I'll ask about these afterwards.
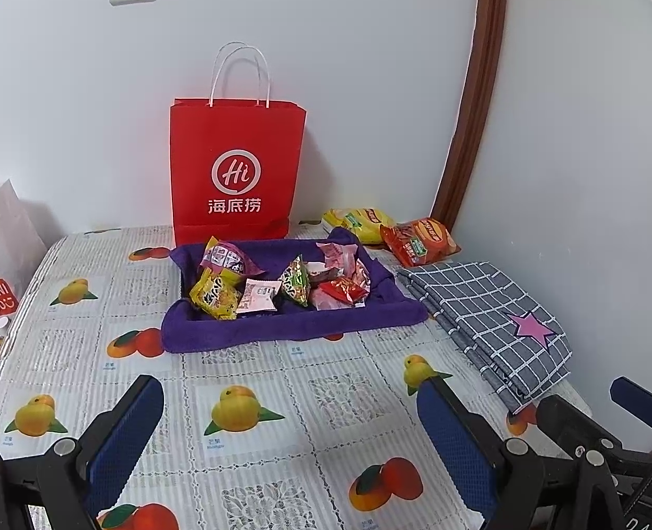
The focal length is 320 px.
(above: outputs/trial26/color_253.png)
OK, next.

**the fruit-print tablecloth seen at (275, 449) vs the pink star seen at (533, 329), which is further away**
pink star

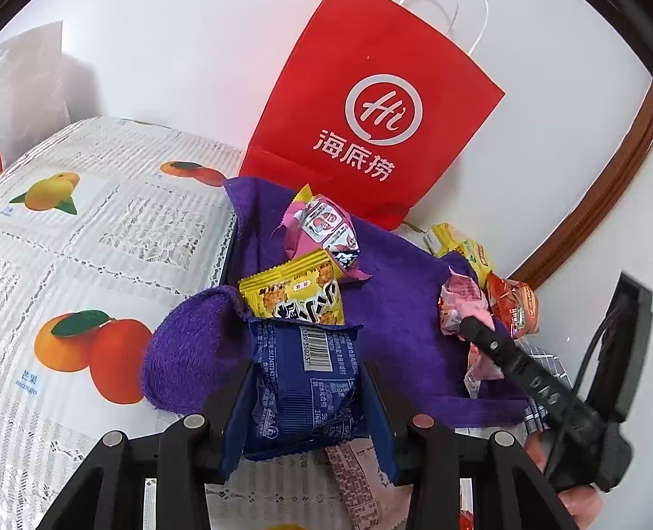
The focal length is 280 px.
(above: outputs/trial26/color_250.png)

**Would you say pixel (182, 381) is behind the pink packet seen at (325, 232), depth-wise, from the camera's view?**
no

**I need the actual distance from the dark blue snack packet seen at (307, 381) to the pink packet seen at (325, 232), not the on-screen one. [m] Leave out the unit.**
0.128

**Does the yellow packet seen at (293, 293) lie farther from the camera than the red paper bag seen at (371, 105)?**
no

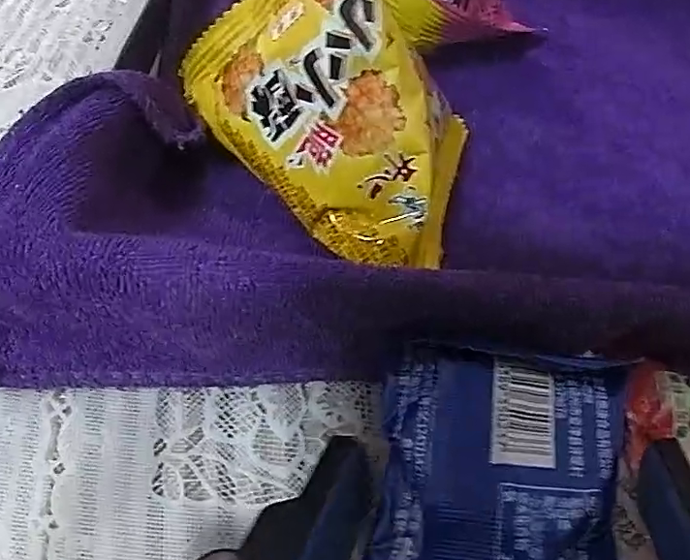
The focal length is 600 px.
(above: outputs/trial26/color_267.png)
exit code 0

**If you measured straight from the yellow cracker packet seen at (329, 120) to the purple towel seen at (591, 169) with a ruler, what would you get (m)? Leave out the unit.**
0.106

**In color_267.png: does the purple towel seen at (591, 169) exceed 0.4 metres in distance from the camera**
no

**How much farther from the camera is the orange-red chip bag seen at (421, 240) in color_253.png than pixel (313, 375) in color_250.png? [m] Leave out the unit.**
0.568

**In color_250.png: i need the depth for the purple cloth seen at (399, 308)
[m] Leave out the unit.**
0.284

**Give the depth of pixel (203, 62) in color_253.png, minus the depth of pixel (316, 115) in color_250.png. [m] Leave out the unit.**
0.215

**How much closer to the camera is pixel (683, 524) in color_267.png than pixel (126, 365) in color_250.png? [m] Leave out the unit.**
0.043

